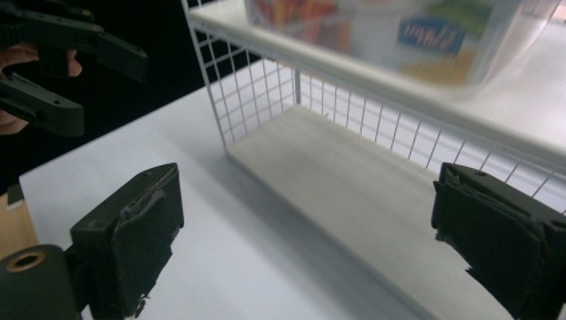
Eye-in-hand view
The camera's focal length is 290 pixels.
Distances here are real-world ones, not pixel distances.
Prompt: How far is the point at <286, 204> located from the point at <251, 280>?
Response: about 10.0 centimetres

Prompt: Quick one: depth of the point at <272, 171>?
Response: about 38.3 centimetres

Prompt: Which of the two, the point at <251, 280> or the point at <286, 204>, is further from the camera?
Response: the point at <286, 204>

